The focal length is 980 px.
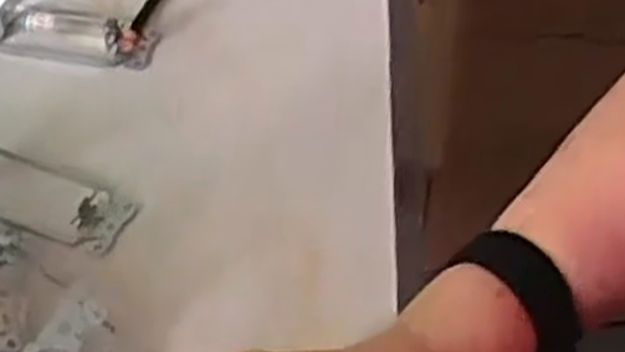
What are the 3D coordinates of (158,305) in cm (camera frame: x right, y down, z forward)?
(-6.9, 5.8, 44.4)

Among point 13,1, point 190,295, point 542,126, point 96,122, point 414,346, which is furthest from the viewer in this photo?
point 542,126

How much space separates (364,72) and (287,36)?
5.5 centimetres

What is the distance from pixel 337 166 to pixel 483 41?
0.510 meters

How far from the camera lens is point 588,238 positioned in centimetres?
38.3

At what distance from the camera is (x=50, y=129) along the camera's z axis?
50.7 centimetres

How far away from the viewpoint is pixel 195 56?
0.539 m

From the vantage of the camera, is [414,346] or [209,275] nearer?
[414,346]

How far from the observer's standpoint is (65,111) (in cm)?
51.8

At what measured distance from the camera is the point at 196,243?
0.466m

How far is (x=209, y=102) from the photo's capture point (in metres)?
0.516

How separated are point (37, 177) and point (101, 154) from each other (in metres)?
0.032

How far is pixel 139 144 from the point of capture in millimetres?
500

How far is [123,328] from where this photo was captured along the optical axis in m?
0.432

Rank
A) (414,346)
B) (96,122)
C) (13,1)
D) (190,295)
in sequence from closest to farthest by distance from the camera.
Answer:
(414,346)
(190,295)
(96,122)
(13,1)

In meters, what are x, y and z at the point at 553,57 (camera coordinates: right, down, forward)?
(0.239, -0.117, 0.962)

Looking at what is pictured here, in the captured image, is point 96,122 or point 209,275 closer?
point 209,275

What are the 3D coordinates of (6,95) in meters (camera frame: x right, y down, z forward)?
(-0.160, -0.043, 0.522)

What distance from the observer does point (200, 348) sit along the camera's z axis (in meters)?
0.435

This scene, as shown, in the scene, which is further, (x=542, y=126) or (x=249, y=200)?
(x=542, y=126)

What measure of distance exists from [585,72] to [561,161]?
0.603m

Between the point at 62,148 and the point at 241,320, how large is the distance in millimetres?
135

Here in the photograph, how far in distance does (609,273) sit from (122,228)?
224 millimetres
